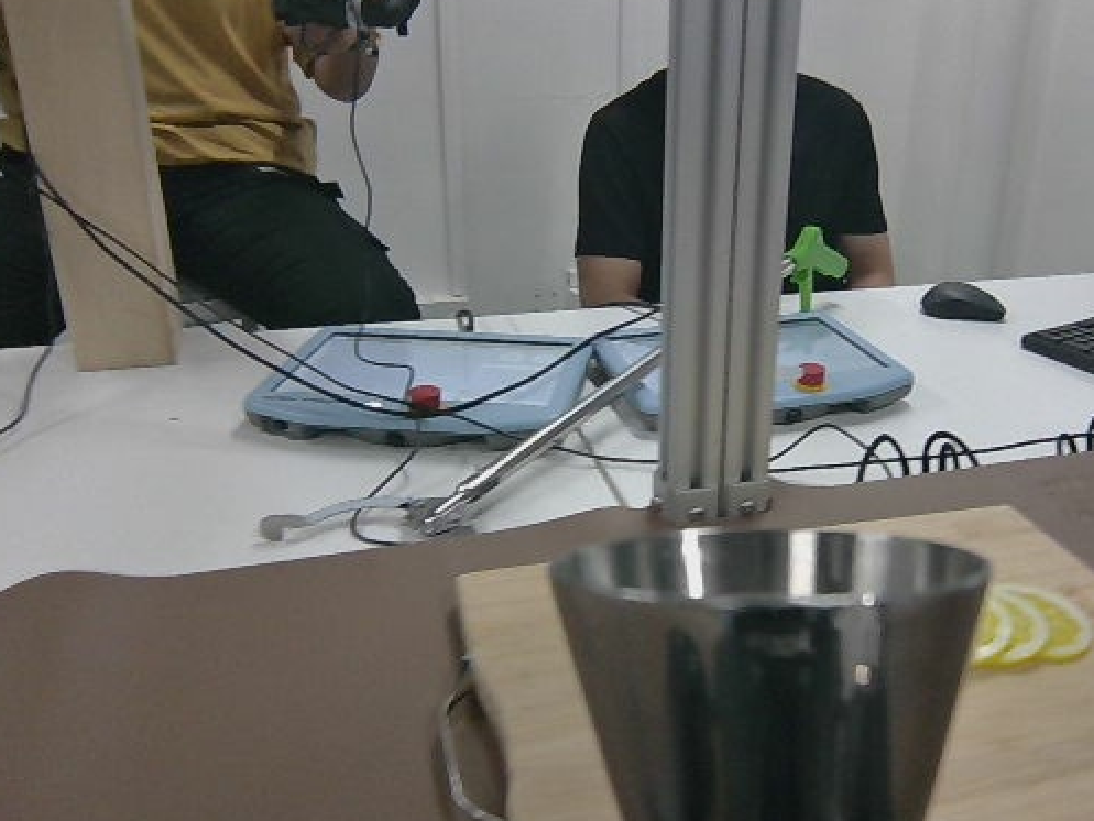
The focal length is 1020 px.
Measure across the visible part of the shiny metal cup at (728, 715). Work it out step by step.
Physical size: about 3.5 cm
Endpoints: (591, 715), (949, 715)
Apparent size = 949 - 591 = 358 px
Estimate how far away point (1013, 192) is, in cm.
256.7
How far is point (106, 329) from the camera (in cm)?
104.1
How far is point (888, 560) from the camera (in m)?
0.134
